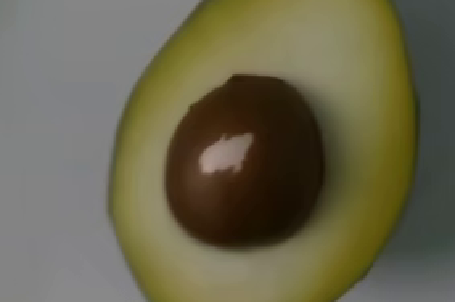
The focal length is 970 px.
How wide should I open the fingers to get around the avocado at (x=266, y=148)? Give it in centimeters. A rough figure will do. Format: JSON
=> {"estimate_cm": 7}
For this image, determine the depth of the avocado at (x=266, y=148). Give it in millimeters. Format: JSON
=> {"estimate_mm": 198}
